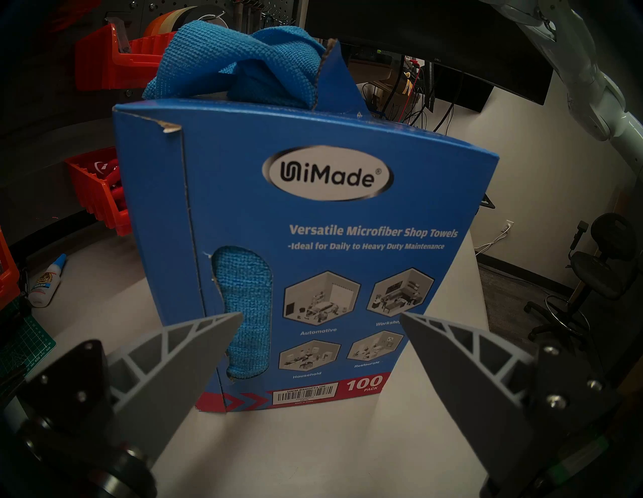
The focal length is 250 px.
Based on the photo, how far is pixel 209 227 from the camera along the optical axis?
0.106 m

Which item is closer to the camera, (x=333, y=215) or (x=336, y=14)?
(x=333, y=215)

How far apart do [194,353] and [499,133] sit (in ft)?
8.497

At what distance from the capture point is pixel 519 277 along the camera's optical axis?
227.3 cm

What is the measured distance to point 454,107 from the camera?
74.52 inches

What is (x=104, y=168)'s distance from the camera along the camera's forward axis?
264 millimetres

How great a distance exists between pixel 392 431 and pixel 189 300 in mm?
217

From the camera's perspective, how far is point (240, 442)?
184mm

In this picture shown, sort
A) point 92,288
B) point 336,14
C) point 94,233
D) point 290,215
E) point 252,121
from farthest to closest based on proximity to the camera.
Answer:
1. point 336,14
2. point 94,233
3. point 92,288
4. point 290,215
5. point 252,121

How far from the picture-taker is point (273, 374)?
7.10 inches

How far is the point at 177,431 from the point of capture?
17.9cm

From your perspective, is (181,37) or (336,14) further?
(336,14)

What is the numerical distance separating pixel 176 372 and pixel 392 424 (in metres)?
0.229

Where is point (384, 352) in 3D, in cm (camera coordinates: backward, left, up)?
(-19.7, -5.3, -8.5)

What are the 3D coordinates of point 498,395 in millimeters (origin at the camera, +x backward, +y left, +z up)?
(-56, -48, -39)

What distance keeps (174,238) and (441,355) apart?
119 mm

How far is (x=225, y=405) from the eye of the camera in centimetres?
19.5

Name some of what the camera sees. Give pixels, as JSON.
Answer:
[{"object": "glue bottle", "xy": [47, 282]}]
